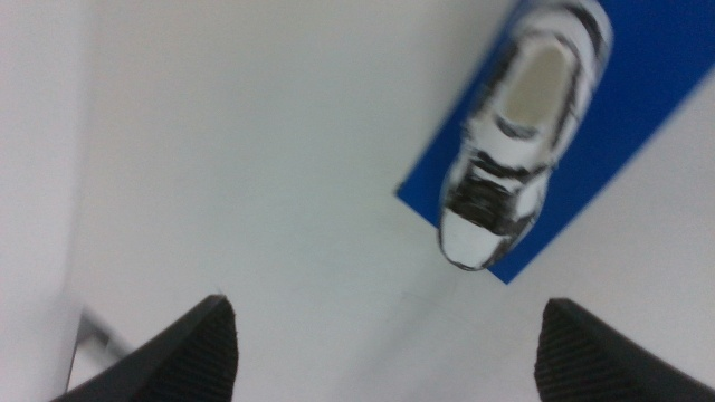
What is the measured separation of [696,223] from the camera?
0.926ft

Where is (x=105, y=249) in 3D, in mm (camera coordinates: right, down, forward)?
(-277, 52, 575)

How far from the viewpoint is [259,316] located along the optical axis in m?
0.49

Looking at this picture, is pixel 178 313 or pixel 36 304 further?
pixel 36 304

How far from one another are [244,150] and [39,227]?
26.2 cm

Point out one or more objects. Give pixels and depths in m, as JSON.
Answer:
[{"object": "mat", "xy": [659, 78], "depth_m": 0.264}]

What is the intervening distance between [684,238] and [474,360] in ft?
0.56

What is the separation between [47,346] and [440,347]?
1.790ft

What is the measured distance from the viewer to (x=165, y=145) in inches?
18.32

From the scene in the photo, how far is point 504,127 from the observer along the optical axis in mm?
240

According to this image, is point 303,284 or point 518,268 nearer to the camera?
point 518,268

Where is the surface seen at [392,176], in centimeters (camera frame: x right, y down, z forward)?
(3.1, -1.9, 36.4)

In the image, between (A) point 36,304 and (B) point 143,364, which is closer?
(B) point 143,364

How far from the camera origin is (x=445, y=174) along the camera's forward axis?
342mm

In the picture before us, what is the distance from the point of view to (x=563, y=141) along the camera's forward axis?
25.0 centimetres

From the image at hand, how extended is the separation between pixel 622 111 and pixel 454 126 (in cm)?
9.6

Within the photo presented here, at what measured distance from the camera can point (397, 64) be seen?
1.083 feet

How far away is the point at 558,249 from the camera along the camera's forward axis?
0.33m
